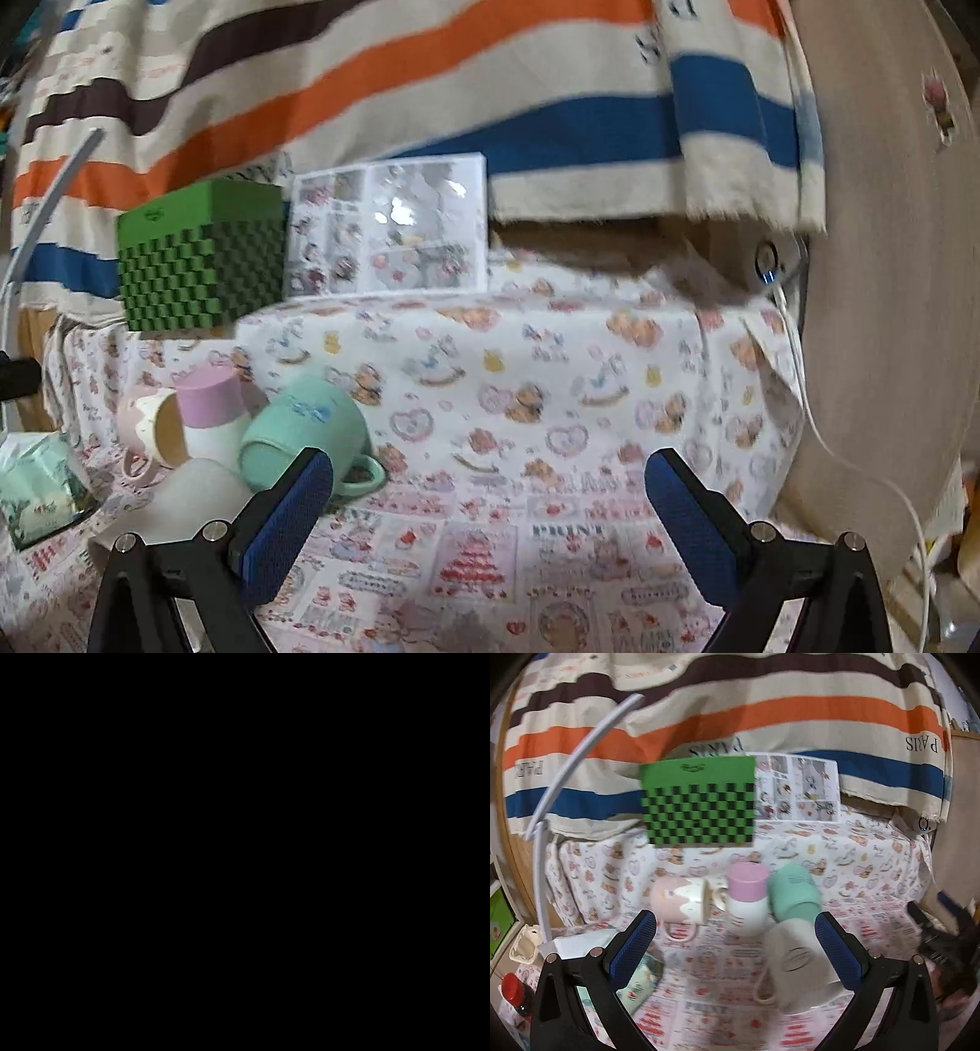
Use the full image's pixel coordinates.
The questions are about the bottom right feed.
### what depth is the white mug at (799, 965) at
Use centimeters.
Approx. 16.6 cm.

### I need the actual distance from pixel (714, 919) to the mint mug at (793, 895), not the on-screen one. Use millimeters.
Approx. 154 mm.

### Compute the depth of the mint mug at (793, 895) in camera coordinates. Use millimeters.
Approx. 278 mm.

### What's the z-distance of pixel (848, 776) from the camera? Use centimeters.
Approx. 36.6 cm.

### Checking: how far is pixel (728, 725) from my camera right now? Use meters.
Approx. 0.321 m.

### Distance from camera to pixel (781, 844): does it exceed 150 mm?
Yes.

